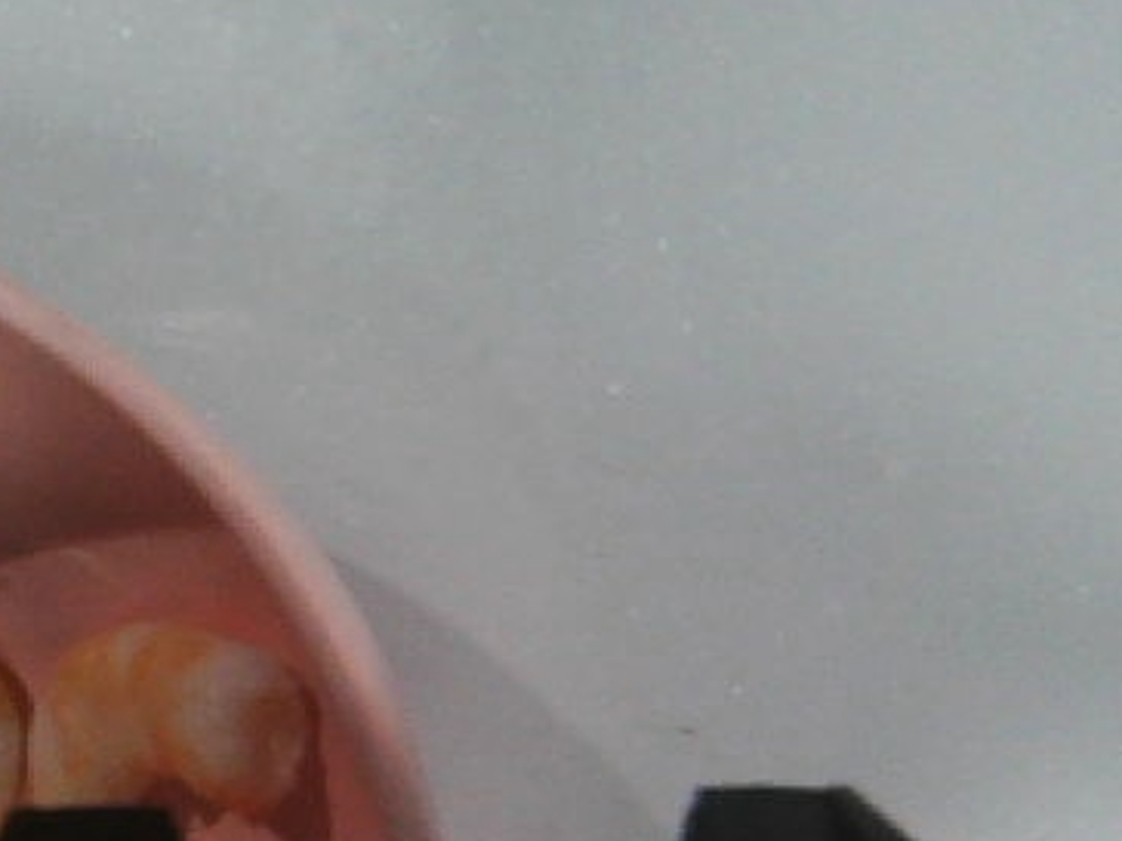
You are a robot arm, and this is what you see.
Give me the range from the camera to the shrimp at (152,703). Roughly is fine.
Answer:
6 inches.
